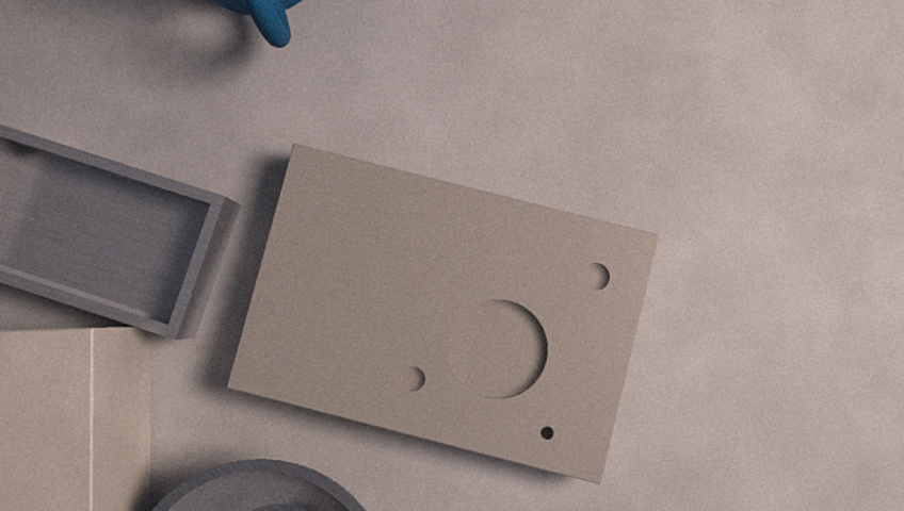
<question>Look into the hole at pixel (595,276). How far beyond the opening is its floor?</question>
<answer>0.003 m</answer>
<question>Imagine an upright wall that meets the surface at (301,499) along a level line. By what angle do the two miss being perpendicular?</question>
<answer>51°</answer>
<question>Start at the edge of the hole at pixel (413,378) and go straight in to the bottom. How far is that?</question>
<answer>0.003 m</answer>
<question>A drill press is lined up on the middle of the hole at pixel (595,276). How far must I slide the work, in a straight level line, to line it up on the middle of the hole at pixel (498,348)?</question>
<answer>0.054 m</answer>
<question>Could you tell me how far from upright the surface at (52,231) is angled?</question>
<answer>90°</answer>
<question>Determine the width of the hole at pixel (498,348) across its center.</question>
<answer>0.044 m</answer>
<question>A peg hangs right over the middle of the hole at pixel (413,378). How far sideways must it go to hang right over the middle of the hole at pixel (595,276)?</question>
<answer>0.093 m</answer>
